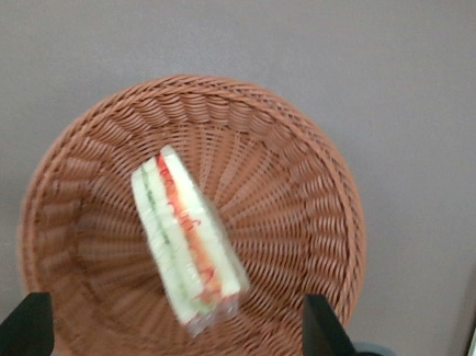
Distance from the fingertips to the sandwich: 0.148 m.
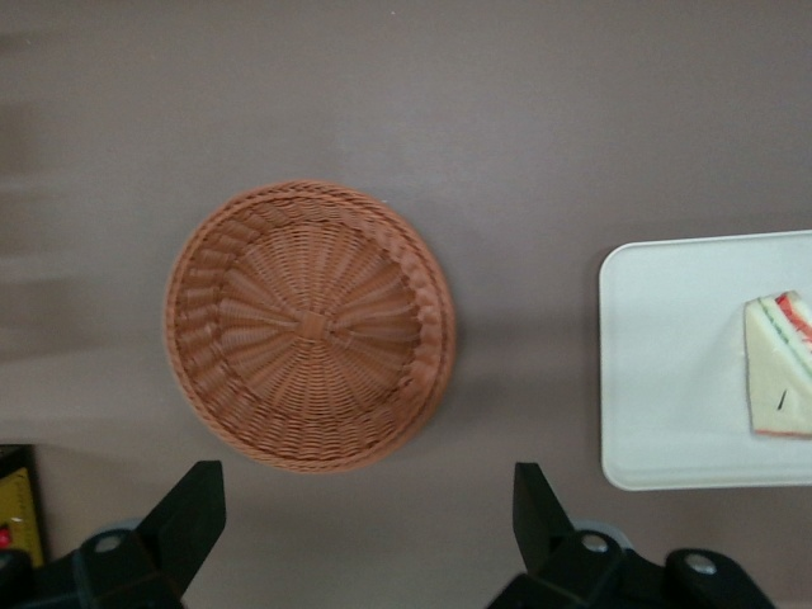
Distance from the fingertips to the tray at (x=660, y=368): 0.445 m.
